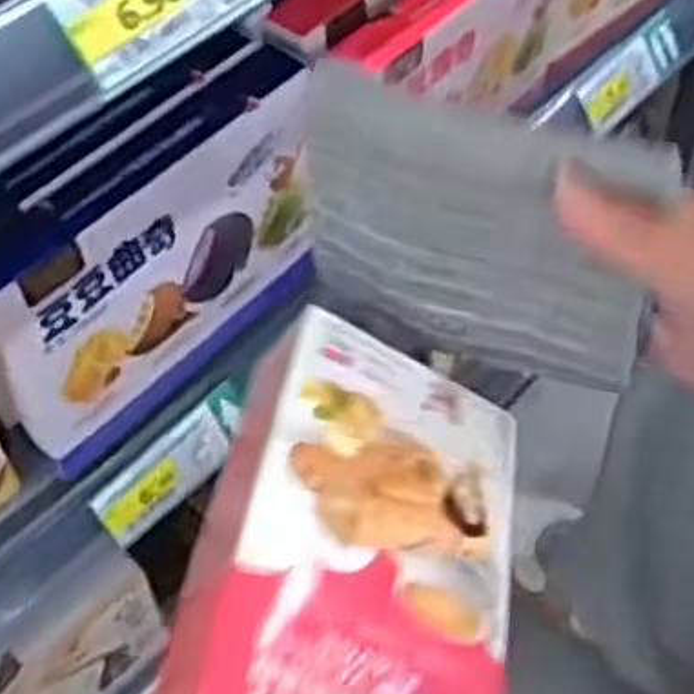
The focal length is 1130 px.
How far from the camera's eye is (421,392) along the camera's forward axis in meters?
0.404

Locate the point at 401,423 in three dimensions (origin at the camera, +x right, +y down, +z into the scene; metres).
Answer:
(0.019, 0.026, 0.389)

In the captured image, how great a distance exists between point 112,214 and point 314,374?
0.150 m

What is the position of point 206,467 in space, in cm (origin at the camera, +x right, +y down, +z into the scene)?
(-7.3, 6.2, 60.5)

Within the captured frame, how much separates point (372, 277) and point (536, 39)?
0.942ft

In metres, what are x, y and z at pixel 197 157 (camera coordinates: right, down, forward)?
(-0.066, -0.084, 0.499)

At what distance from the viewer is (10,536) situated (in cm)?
55.7

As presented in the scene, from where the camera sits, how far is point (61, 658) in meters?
0.673

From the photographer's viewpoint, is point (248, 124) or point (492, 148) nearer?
point (492, 148)

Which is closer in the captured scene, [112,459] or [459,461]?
[459,461]

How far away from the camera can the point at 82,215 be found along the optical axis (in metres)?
0.484

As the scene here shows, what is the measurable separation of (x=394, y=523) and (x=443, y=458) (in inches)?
1.52

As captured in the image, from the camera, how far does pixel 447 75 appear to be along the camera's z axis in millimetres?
590

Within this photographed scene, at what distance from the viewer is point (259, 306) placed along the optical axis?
1.935 ft

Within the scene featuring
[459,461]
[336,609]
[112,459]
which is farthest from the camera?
[112,459]

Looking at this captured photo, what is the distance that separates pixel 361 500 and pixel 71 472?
25.3 cm

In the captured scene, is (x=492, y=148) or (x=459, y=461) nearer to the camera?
(x=492, y=148)

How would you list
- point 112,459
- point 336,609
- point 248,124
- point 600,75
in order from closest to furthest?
point 336,609 → point 248,124 → point 112,459 → point 600,75

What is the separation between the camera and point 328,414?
373 mm

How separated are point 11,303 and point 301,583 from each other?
201 millimetres

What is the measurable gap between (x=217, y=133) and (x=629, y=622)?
1.558 ft

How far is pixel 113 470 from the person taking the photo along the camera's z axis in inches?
22.73

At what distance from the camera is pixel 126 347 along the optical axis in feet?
1.760
